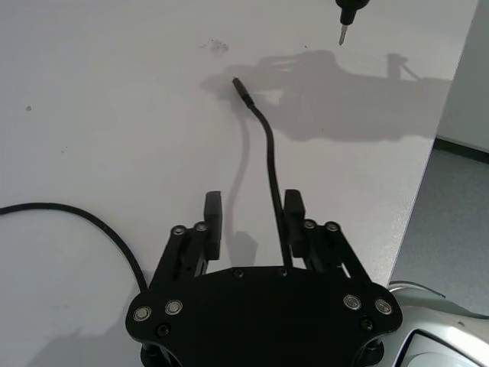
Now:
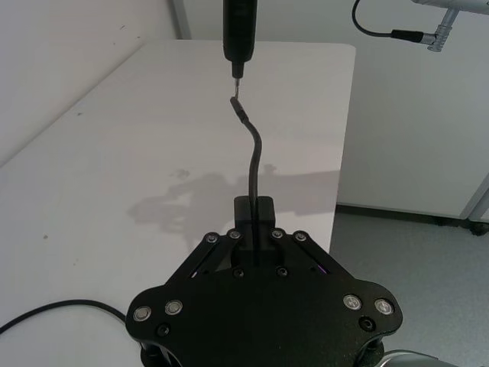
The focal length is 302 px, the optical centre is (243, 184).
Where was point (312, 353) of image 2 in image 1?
on the gripper
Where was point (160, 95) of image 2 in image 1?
out of view
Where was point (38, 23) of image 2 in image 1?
out of view
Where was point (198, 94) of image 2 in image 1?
out of view
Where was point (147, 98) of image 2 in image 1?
out of view
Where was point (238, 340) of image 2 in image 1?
on the gripper
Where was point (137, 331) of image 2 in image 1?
on the gripper
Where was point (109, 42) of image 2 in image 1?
out of view
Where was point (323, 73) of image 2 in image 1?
out of view
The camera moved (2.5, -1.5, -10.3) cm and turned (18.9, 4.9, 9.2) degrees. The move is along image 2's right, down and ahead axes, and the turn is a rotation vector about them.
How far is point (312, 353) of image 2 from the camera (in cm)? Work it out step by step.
Same point in image 1: it moves with the camera, so can't triangulate
Estimated depth ≈ 8.8 cm
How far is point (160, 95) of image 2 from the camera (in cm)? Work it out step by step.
Same point in image 1: out of view, so can't triangulate
Estimated depth ≈ 63.3 cm
